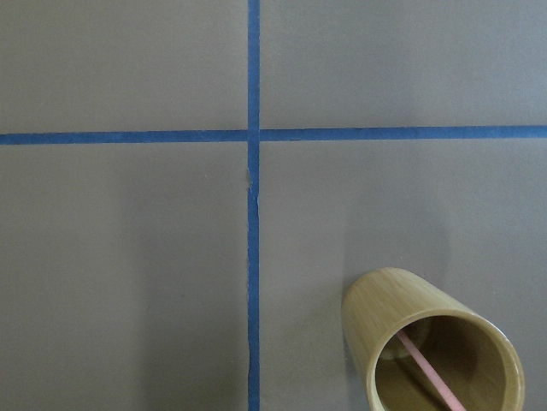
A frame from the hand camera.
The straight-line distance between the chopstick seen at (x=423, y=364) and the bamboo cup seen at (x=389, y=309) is 5.3cm.
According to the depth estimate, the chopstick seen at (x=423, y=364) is 25.7cm from the camera.
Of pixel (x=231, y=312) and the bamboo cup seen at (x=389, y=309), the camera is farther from pixel (x=231, y=312).
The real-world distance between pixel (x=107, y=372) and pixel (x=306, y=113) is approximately 28.9cm.
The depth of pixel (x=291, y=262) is 34.2cm.
